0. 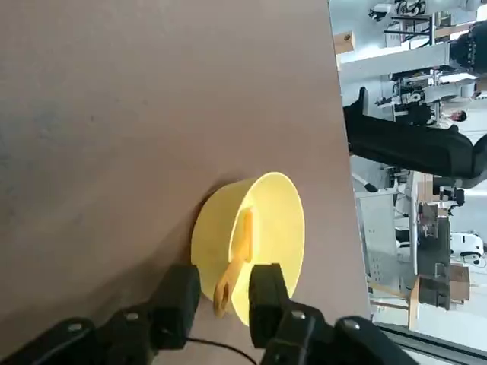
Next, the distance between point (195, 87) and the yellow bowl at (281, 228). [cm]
14.7
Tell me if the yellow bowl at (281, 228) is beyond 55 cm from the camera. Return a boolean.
false
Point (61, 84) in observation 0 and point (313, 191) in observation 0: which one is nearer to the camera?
point (61, 84) in observation 0
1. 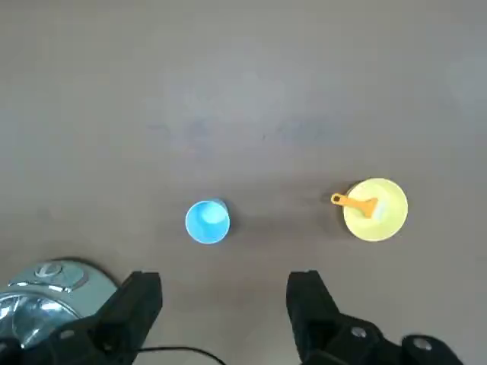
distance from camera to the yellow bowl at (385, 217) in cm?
57.7
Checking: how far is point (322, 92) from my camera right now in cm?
55.3
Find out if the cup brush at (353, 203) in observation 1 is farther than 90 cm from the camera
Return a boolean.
false
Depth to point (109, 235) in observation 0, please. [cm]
16.4
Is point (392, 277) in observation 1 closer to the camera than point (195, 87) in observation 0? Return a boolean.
false
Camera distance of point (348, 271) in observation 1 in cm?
61.0
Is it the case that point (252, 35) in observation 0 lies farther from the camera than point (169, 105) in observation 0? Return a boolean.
true
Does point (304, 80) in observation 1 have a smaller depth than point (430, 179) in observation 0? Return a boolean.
true
